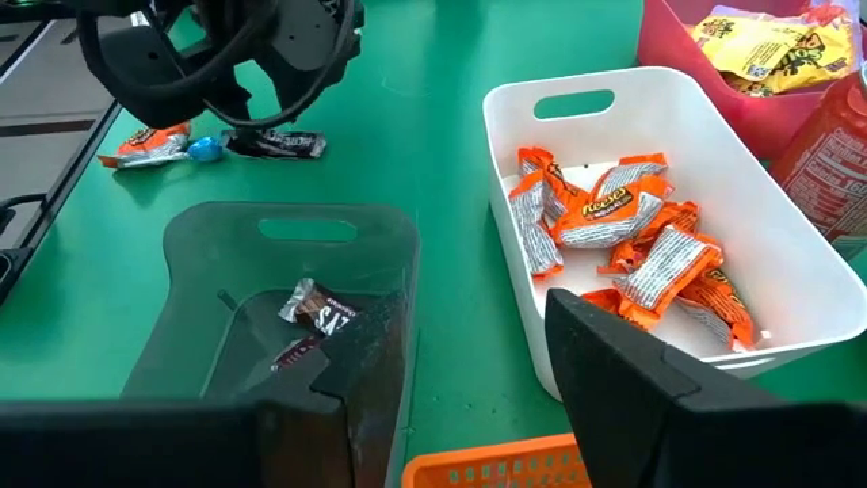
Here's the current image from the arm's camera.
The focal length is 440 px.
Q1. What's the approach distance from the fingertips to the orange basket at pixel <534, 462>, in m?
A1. approximately 0.047 meters

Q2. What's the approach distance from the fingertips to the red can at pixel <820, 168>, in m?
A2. approximately 0.130 meters

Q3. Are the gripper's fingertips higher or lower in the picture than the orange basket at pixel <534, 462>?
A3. higher

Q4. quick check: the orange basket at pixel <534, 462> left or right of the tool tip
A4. right

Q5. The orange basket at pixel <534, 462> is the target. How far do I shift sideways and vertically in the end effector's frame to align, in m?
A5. 0.033 meters to the right / 0.098 meters down

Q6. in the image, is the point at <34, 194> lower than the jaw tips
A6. no

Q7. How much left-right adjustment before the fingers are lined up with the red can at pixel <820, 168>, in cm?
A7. 19.1 centimeters to the right

